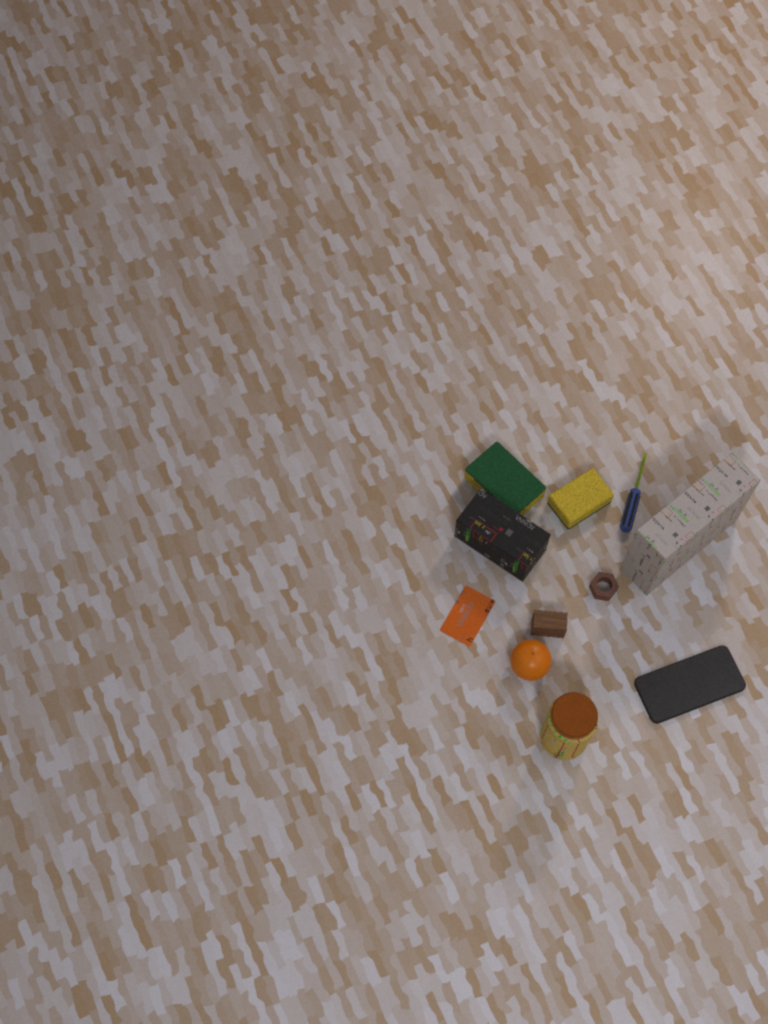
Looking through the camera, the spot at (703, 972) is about 2.01 m away.
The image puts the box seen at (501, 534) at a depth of 2.19 m.
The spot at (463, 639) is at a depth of 2.19 m.
